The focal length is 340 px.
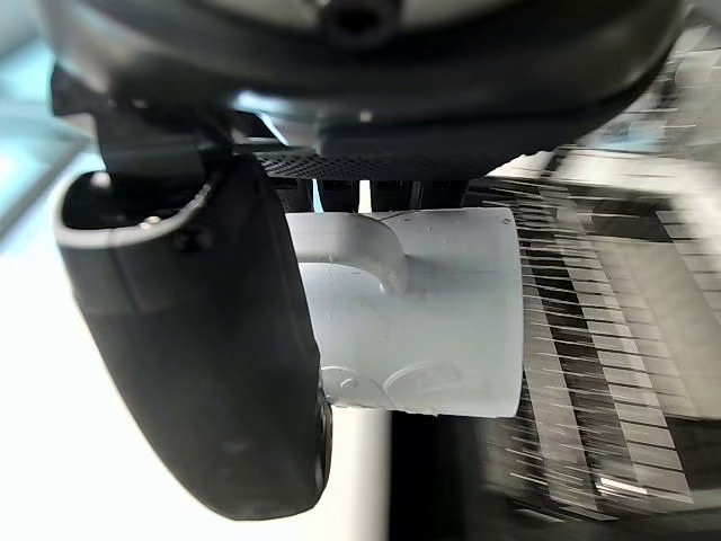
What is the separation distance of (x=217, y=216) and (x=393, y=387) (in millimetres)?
69

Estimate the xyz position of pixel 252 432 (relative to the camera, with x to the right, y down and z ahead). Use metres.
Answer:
(-0.021, 0.030, 0.065)

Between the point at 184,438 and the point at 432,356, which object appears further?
the point at 432,356

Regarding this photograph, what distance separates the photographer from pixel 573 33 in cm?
4.1

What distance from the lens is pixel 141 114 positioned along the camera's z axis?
0.155 ft

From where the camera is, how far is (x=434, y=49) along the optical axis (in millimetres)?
41

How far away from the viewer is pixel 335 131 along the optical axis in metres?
0.05

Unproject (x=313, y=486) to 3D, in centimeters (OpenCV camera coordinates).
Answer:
(-1.1, 4.8, 7.7)

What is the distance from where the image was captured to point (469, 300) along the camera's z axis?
101mm

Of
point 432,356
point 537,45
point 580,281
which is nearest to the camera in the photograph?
point 537,45

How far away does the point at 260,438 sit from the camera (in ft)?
0.22

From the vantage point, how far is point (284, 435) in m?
0.07

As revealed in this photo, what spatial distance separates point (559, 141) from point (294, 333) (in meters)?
0.06

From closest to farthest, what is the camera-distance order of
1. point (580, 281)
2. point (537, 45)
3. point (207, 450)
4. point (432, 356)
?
point (537, 45) → point (207, 450) → point (432, 356) → point (580, 281)

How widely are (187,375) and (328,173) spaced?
0.168ft

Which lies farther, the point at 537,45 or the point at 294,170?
the point at 294,170

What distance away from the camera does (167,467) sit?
0.06 metres

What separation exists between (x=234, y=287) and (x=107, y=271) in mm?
16

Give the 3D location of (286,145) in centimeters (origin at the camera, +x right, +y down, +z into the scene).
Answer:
(-1.4, -2.3, 6.0)

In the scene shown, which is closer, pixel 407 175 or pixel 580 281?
pixel 407 175

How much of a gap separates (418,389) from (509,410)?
0.03 meters

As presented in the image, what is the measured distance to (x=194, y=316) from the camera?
5.2 cm

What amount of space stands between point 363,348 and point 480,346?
1.31 inches
